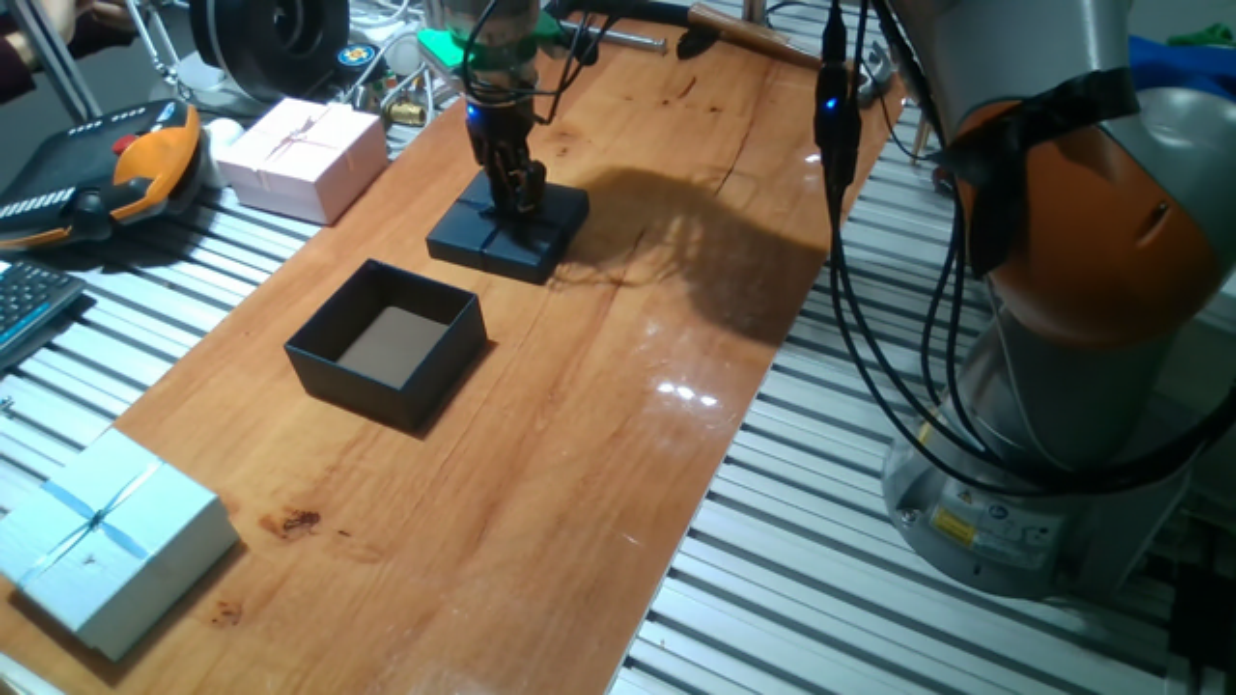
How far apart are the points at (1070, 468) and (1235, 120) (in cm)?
26.2
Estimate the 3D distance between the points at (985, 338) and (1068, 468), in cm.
11.3
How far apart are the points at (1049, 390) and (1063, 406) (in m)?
0.01
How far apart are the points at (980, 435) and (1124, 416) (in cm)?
10.0
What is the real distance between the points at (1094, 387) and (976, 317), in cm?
10.5
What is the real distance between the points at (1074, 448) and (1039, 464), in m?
0.03
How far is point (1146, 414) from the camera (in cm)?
65.0
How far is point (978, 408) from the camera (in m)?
0.69
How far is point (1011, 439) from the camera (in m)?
0.67
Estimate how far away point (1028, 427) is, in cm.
66.1
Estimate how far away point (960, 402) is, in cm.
70.1
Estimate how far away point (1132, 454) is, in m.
0.66
